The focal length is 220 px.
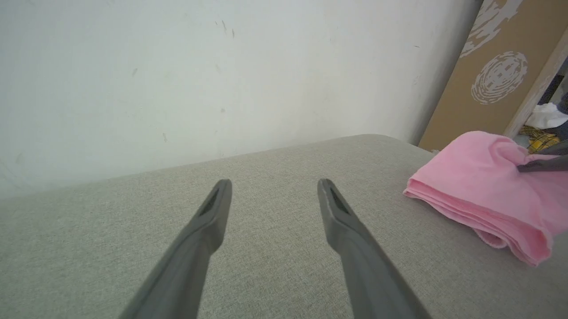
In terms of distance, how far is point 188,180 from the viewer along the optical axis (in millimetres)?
302

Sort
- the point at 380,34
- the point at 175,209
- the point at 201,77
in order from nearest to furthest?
the point at 175,209
the point at 201,77
the point at 380,34

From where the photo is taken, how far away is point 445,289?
0.190 meters

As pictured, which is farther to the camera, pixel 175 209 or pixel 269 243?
pixel 175 209

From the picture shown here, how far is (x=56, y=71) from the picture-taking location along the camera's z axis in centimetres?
31.4

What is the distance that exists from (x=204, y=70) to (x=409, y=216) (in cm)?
42.2

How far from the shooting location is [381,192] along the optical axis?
0.303 metres

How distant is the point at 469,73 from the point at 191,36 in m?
0.860

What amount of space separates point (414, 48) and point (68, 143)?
3.103 feet

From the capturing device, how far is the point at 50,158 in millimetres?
362

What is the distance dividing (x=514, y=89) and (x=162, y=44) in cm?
93.9

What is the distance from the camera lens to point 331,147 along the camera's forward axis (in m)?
0.417

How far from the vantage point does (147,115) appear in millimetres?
412

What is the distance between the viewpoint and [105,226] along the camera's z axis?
0.221 metres

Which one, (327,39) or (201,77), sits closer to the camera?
(201,77)

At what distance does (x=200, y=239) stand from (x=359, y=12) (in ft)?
2.113

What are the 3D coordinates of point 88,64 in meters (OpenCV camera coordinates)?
(-0.303, -0.140, 0.331)

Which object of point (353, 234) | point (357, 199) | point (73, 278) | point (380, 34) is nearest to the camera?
point (353, 234)

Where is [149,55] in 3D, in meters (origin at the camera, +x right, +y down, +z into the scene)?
(-0.227, -0.169, 0.367)

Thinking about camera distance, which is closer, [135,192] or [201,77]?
[135,192]

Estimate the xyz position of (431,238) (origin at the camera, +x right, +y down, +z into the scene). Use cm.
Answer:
(16.6, 9.3, 23.6)

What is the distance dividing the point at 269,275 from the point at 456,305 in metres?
0.163

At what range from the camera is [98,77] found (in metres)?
0.345
